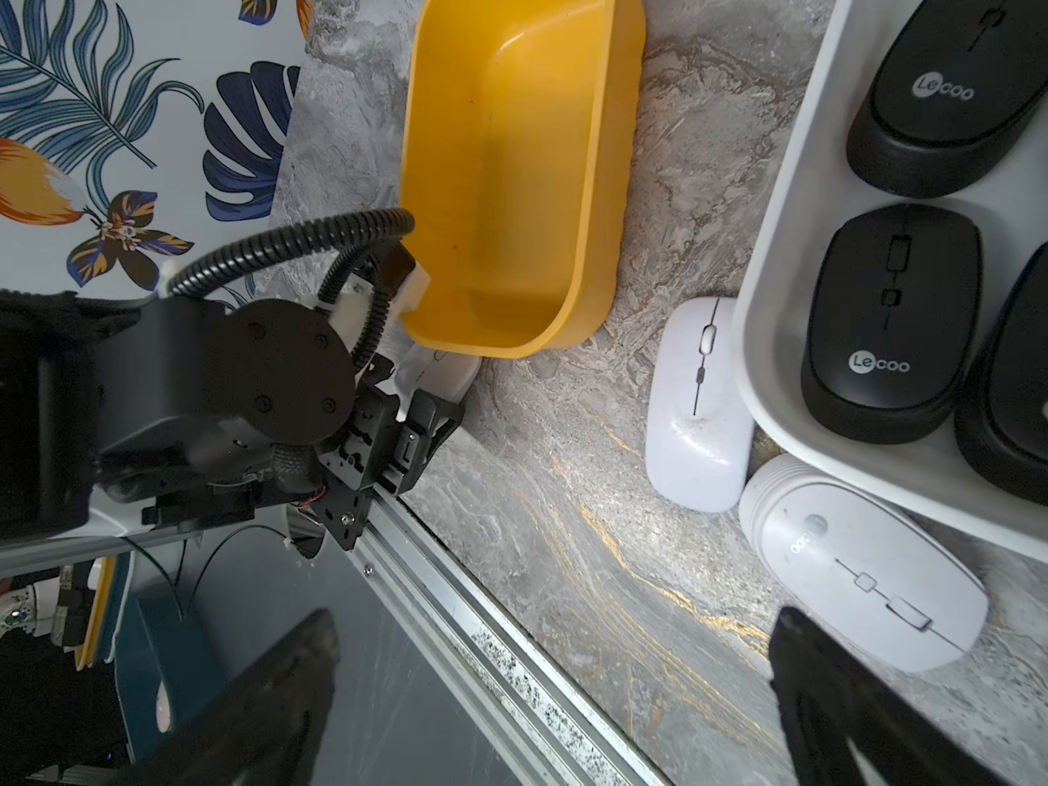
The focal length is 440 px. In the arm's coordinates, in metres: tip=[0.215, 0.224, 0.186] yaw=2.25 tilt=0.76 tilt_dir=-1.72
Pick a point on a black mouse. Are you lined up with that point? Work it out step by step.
Black mouse: at (978, 56)
Spot straight below the gripper: (729, 506)
Gap right in the picture: about 0.101 m
Gap up in the picture: about 0.174 m
Picture right, in the arm's axes = (cos(yaw), sin(yaw)) = (cos(2.25), sin(2.25)) = (-0.628, 0.778)
Picture up, in the arm's axes = (-sin(yaw), cos(yaw)) = (-0.778, -0.628)
Move = gap right * picture right + gap up * picture up = 0.101 * (-0.628, 0.778) + 0.174 * (-0.778, -0.628) = (-0.199, -0.031) m
Target = tip + move = (0.215, 0.224) + (-0.199, -0.031) = (0.016, 0.193) m
Distance to move = sqrt((-0.199)^2 + (-0.031)^2) = 0.201 m
Lined up (within 0.02 m)? 0.201 >= 0.02, so no
